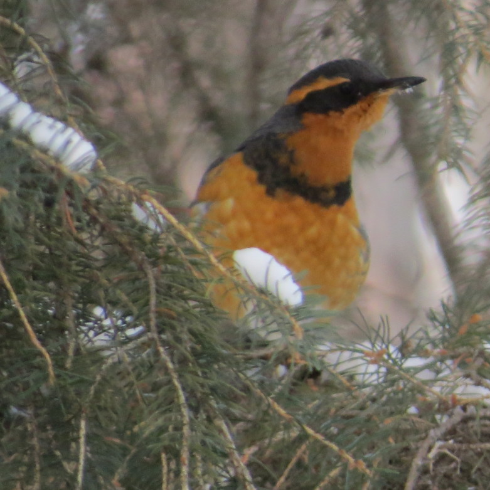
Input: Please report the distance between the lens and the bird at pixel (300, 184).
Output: 490 mm
